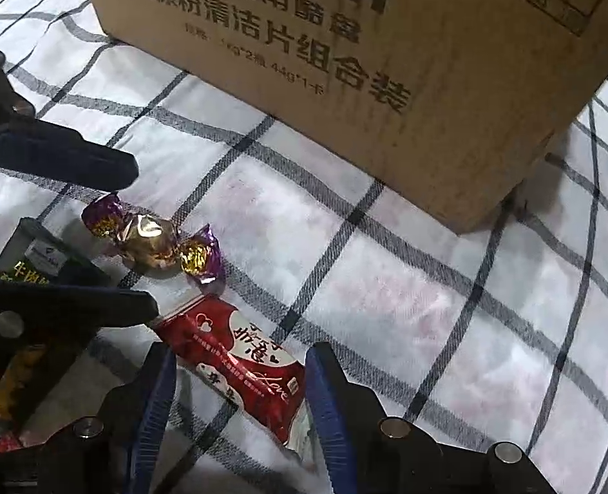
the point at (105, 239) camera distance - 0.151 metres
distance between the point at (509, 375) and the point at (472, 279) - 0.045 metres
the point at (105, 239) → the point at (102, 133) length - 0.059 metres
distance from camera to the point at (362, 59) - 0.119 metres
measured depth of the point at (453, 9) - 0.085 metres
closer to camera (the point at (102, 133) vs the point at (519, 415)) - the point at (519, 415)
